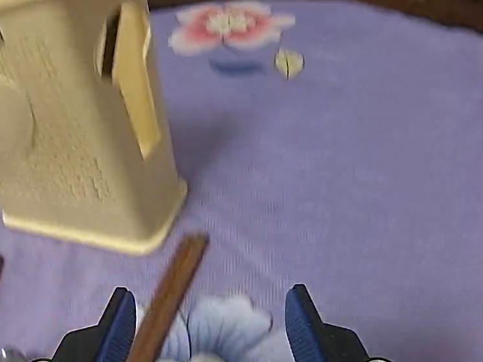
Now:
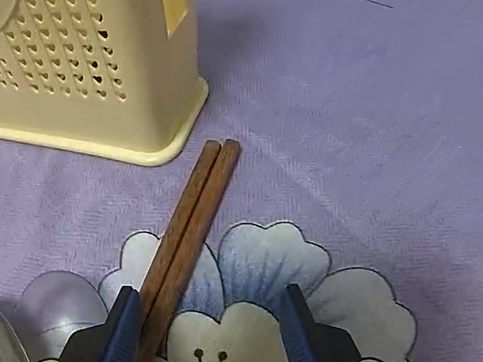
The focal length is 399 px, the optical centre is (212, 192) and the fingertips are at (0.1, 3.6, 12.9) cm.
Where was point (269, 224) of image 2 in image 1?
[227, 296]
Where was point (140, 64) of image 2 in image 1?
[124, 180]
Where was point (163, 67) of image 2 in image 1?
[143, 180]
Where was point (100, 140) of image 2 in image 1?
[101, 234]
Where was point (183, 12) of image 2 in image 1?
[156, 137]
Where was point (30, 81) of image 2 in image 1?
[45, 192]
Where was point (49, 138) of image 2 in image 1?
[63, 232]
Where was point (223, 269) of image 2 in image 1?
[191, 330]
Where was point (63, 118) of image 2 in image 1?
[73, 218]
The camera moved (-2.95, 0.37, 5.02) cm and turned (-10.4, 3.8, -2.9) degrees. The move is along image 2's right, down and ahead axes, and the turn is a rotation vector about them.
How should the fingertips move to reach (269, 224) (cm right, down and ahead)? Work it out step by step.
Match in image 1: (227, 296)
Lens distortion: small
Without the rotation = (227, 296) rotated by (10.4, -3.8, 2.9) degrees = (197, 221)
Disparity in x = 197 - 269 = -72 px
Pixels from centre = 197 - 212 = -15 px
Depth = (focal length * move right - pixels from centre * move ahead) / disparity = (399 * (-2.95) - (-15) * 5.02) / (-72) = (-1177.05 - (-75.3)) / (-72) = -1101.75 / (-72) = 15.3 cm
Right of the camera = (x - centre x) * depth / focal length = (269 - 212) * 15.3 / 399 = 2.2 cm
Down from the camera = (y - centre y) * depth / focal length = (224 - 192) * 15.3 / 399 = 1.2 cm
From the fingertips = (right, down, depth) - fingertips = (2.2, 1.2, 15.3) - (0.1, 3.6, 12.9) = (2.1, -2.4, 2.4) cm
If I closed now, would that point be between the fingertips? no
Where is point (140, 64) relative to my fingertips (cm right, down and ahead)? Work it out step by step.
Match in image 1: (124, 180)
Lens distortion: small
Without the rotation = (124, 180) rotated by (10.4, -3.8, 2.9) degrees = (96, 100)
Disparity in x = 96 - 140 = -44 px
Pixels from centre = 96 - 212 = -116 px
Depth = (focal length * move right - pixels from centre * move ahead) / disparity = (399 * (-2.95) - (-116) * 5.02) / (-44) = (-1177.05 - (-582.32)) / (-44) = -594.73 / (-44) = 13.5 cm
Right of the camera ≈ -2.6 cm
Down from the camera ≈ -4.6 cm
From the fingertips = (right, down, depth) - fingertips = (-2.6, -4.6, 13.5) - (0.1, 3.6, 12.9) = (-2.7, -8.2, 0.6) cm
If I closed now, would that point be between the fingertips? no
